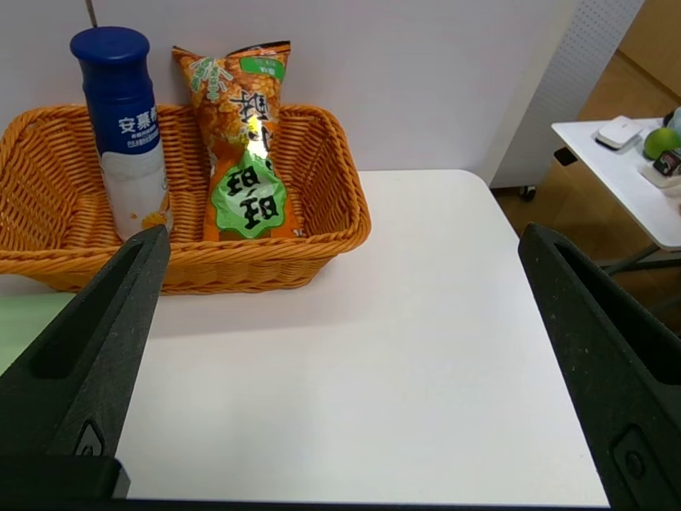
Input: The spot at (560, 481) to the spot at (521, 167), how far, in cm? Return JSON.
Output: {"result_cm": 149.6}
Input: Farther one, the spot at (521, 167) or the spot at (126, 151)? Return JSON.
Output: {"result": "spot at (521, 167)"}
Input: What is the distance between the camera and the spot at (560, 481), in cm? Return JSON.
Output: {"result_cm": 32.7}
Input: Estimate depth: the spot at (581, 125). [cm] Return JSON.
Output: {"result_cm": 118.3}
